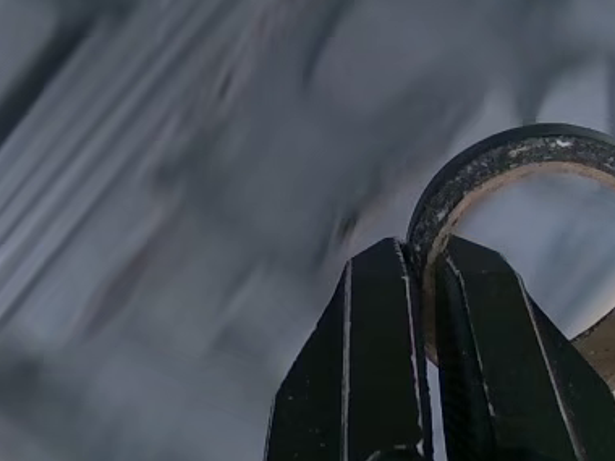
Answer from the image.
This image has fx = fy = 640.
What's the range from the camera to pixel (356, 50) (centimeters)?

The depth is 15.4 centimeters.

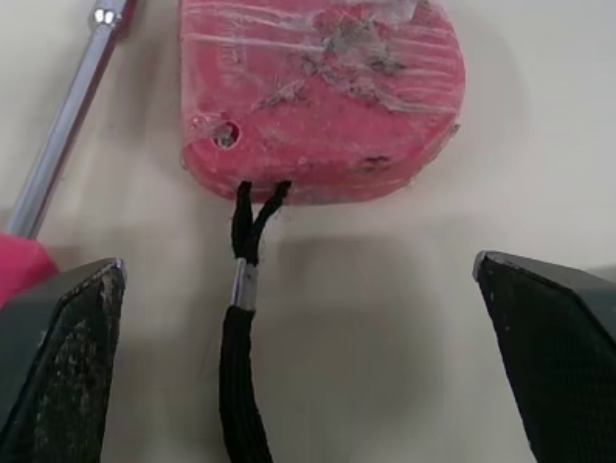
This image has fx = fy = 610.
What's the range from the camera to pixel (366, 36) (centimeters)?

The depth is 12.7 centimeters.

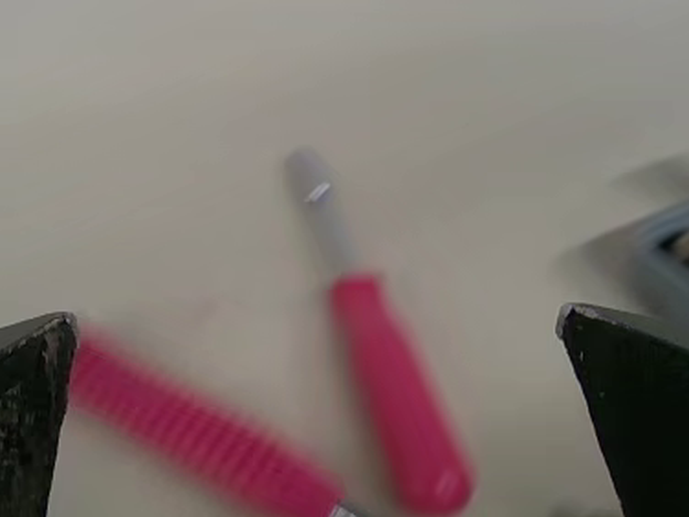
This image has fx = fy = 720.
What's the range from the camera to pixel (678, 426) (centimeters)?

The depth is 8.1 centimeters.

